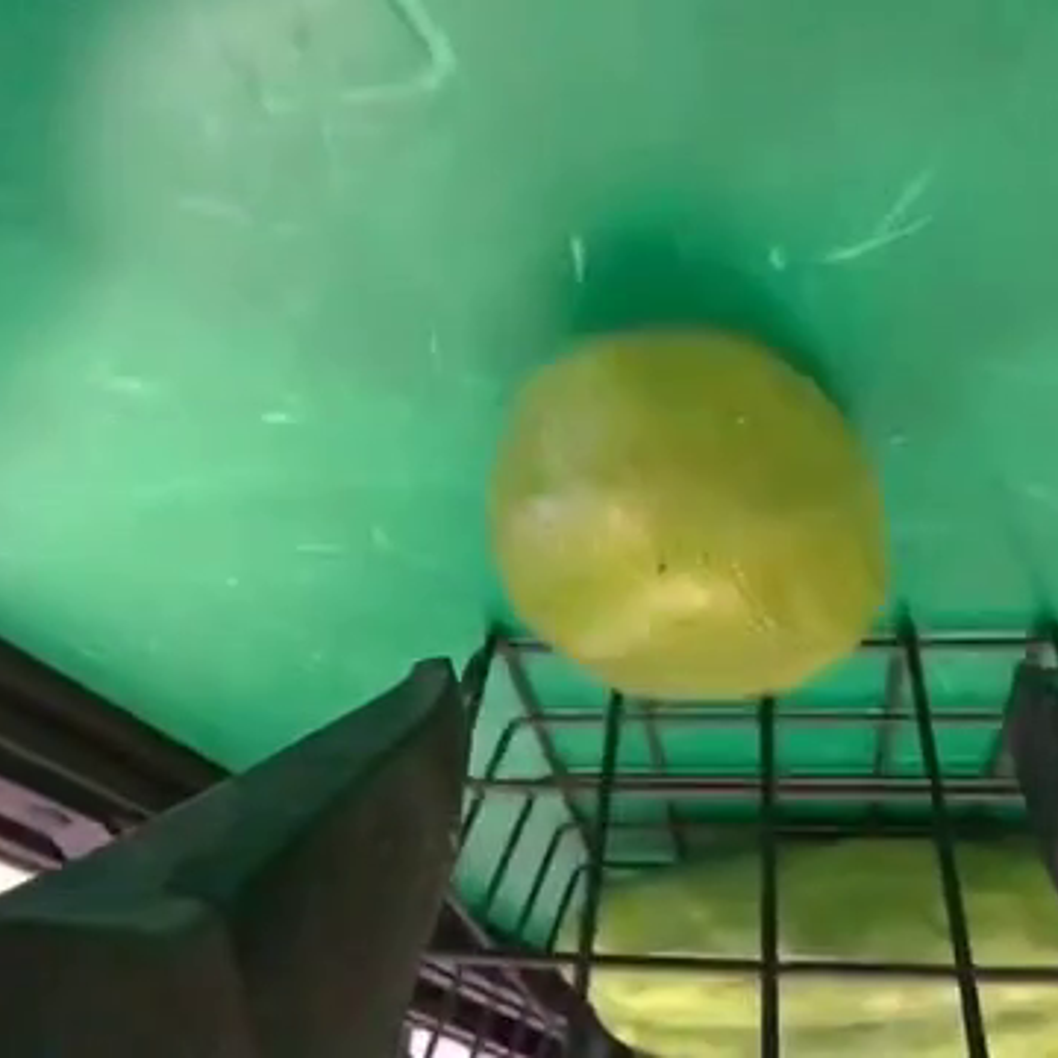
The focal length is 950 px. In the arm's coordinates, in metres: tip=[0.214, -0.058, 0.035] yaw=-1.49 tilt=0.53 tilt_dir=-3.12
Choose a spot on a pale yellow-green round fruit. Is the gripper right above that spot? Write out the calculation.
Pale yellow-green round fruit: at (686, 515)
Where the gripper would land: (744, 633)
Offset right in the picture ≈ -0.008 m
Offset up in the picture ≈ 0.016 m
Picture right, in the arm's axes = (cos(yaw), sin(yaw)) = (cos(-1.49), sin(-1.49)) = (0.081, -0.997)
Picture up, in the arm's axes = (-sin(yaw), cos(yaw)) = (0.997, 0.081)
Move = offset right × picture right + offset up × picture up = -0.008 × (0.081, -0.997) + 0.016 × (0.997, 0.081) = (0.015, 0.009) m
New position = tip + move = (0.214, -0.058) + (0.015, 0.009) = (0.229, -0.049) m
Length of the move = √(0.015² + 0.009²) = 0.017 m
Lined up (within 0.02 m)? 0.017 < 0.02, so yes
